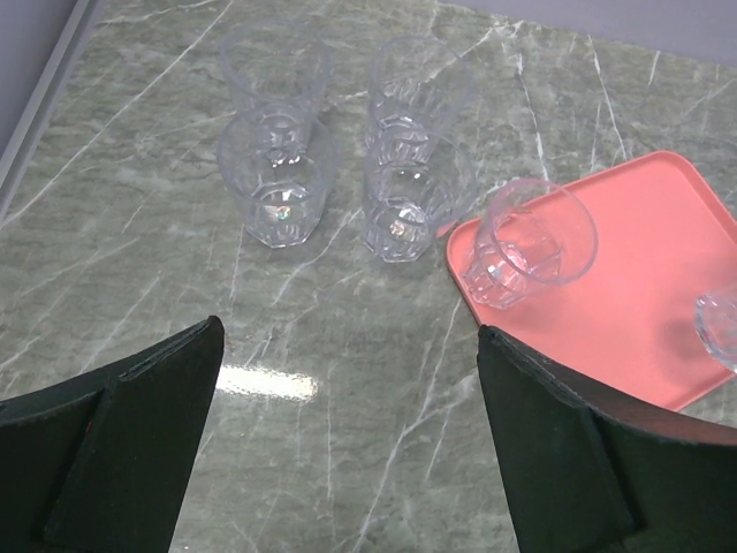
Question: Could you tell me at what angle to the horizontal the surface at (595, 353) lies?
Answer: Around 0 deg.

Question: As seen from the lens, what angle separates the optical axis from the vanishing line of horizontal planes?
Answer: Around 67 deg.

